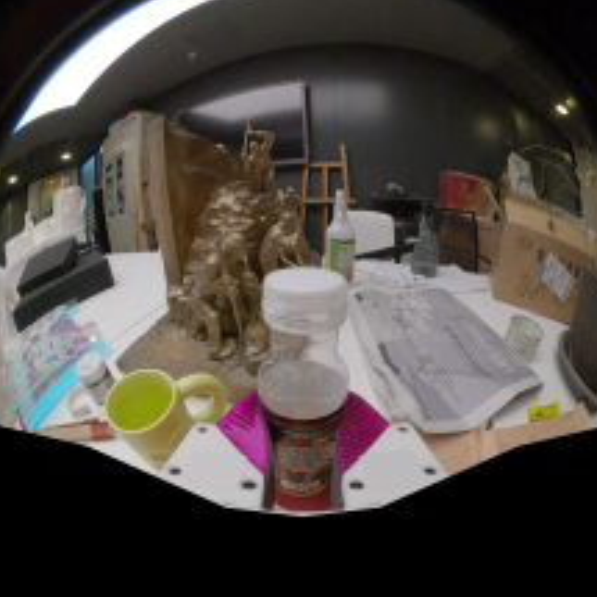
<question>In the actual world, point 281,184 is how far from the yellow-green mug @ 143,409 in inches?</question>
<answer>A straight line from point 281,184 to the yellow-green mug @ 143,409 would be 86.6 in long.</answer>
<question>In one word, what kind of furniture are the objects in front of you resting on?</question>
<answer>Table</answer>
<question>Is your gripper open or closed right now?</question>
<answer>Open, around a bottle</answer>
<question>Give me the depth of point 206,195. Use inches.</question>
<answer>From where the picture was taken, point 206,195 is about 16.1 in away.</answer>
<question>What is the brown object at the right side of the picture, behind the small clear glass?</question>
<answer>It is a cardboard box with a white label on it.</answer>
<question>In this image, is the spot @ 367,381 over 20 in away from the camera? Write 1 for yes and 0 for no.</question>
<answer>0</answer>
